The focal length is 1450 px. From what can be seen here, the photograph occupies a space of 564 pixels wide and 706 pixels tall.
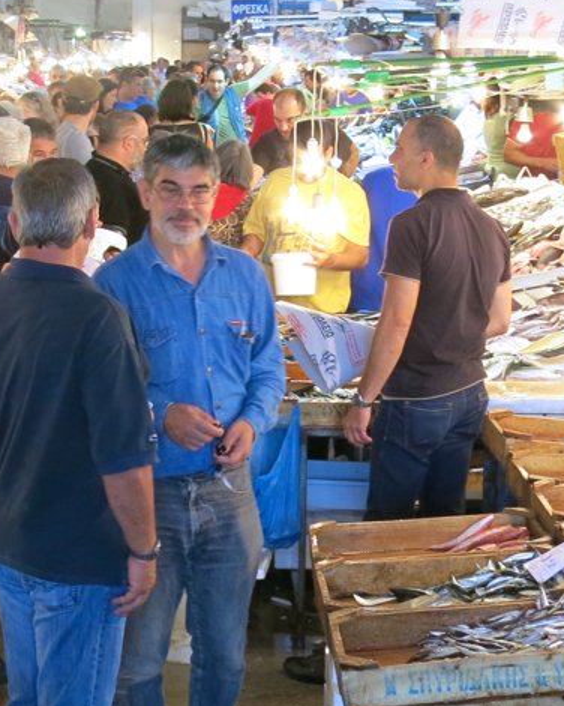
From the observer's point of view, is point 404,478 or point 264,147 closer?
point 404,478

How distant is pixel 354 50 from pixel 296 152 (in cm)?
431

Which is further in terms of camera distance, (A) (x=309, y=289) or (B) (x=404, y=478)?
(A) (x=309, y=289)

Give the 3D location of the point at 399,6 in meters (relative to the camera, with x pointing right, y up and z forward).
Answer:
(1.20, 3.53, 14.87)

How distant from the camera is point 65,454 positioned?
127 inches

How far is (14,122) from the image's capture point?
6186 mm

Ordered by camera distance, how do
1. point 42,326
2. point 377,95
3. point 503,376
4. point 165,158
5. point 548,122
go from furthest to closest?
point 548,122, point 377,95, point 503,376, point 165,158, point 42,326

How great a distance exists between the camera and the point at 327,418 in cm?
562

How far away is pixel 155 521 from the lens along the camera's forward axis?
11.8 ft

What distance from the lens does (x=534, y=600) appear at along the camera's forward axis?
3.73 m

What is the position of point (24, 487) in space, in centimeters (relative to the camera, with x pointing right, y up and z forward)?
(-58, -30, 324)

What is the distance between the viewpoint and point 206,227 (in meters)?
3.86

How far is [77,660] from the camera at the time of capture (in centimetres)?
332

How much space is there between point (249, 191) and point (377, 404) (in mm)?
4055

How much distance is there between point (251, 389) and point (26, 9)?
2894 cm

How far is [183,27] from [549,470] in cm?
3832

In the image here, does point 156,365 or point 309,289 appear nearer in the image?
point 156,365

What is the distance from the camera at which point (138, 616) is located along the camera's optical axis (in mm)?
3833

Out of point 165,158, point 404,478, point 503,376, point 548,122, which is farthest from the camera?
point 548,122

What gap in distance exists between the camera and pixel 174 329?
381 centimetres

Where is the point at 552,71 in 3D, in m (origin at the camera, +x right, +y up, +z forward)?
(0.98, 1.02, 5.35)

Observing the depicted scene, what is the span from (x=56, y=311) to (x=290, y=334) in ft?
11.8

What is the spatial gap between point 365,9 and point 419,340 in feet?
35.4
